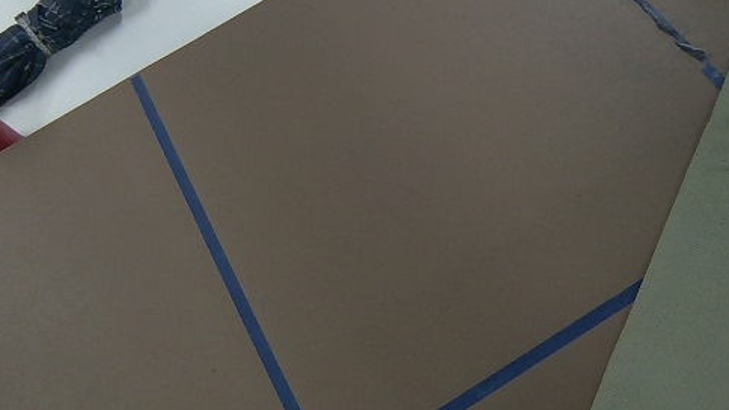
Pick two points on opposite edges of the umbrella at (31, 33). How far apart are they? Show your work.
Real size ≈ 5.5 cm
Endpoints: (17, 15), (50, 55)
Apparent size = √((50 − 17)² + (55 − 15)²) = 52 px
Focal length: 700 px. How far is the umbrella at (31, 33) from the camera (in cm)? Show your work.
Distance from the camera = focal length × real size ÷ apparent size = 700 × 5.5 ÷ 52 = 74.0 cm
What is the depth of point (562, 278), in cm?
49.8
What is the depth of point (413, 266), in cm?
52.1
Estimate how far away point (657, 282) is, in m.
0.48
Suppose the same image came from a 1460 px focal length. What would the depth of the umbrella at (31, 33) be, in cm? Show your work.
Distance from the camera = focal length × real size ÷ apparent size = 1460 × 5.5 ÷ 52 = 154.4 cm
